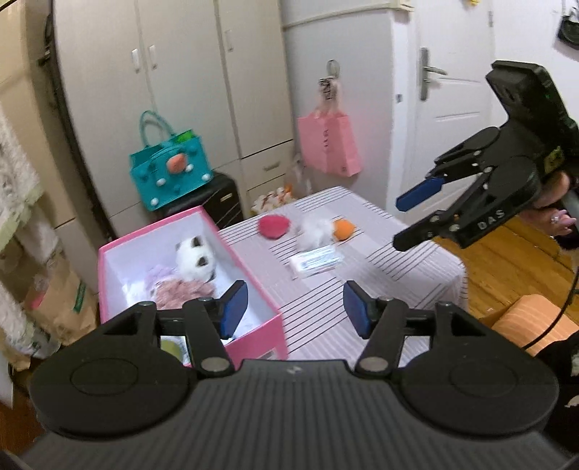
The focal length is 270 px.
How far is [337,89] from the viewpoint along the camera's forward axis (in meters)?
1.029

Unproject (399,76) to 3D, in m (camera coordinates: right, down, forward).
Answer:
(0.379, -0.523, 0.811)

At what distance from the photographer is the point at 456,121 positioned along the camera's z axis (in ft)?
3.616

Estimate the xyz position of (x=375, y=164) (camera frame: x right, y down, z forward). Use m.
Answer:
(0.341, -0.243, 1.063)

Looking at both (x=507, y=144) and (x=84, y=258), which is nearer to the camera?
(x=507, y=144)

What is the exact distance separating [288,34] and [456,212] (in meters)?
1.385

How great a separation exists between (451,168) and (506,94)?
0.309 feet

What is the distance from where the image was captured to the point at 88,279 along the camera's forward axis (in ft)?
3.563

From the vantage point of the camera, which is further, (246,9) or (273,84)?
(273,84)

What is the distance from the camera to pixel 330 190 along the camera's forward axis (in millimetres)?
699

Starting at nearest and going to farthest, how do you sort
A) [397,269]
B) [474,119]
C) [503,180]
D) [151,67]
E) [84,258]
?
[503,180], [397,269], [151,67], [84,258], [474,119]

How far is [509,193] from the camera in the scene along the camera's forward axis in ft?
0.439

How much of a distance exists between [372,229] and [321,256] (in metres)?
0.155

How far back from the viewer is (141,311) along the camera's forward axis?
83mm

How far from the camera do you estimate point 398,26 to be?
0.702 meters

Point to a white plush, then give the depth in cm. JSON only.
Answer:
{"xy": [194, 259], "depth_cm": 42.6}

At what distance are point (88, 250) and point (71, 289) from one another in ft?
0.874

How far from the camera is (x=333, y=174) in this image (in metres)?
1.314

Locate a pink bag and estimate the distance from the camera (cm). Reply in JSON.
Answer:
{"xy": [329, 143], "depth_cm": 114.3}
